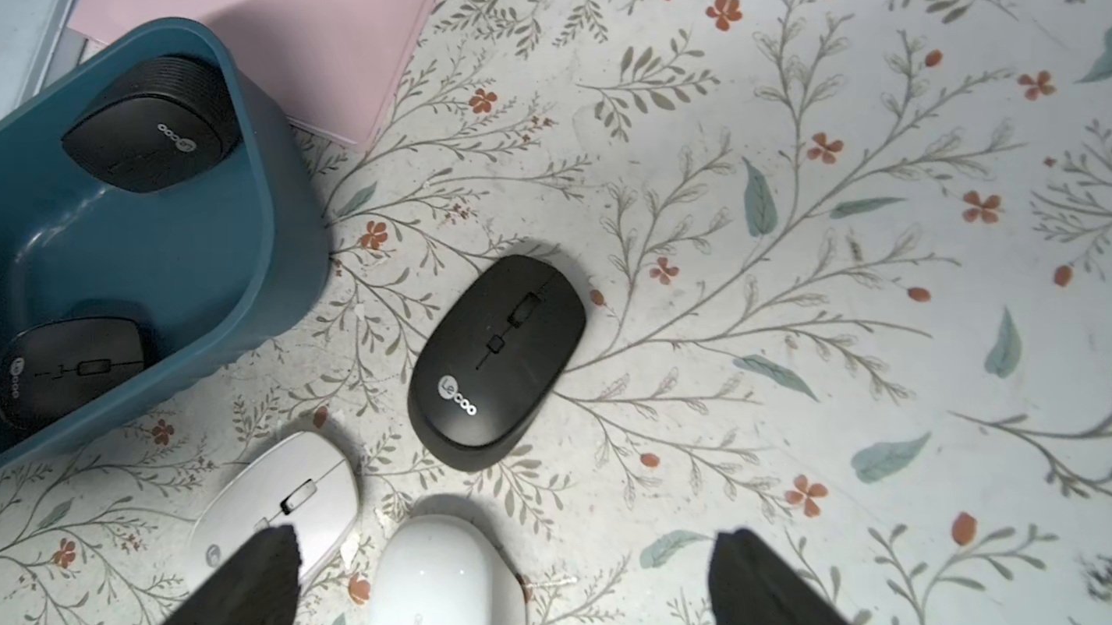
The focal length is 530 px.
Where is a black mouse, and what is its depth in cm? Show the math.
Pixel: (497, 349)
Edges: (436, 328), (547, 393)
Apparent size = sqrt((547 - 436)^2 + (393 - 328)^2) = 129 px
Real size ≈ 5.7 cm
Depth = focal length * real size / apparent size = 530 * 5.7 / 129 = 23.4 cm
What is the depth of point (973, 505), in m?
0.20
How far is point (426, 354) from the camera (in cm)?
24.0
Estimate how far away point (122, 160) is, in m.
0.29
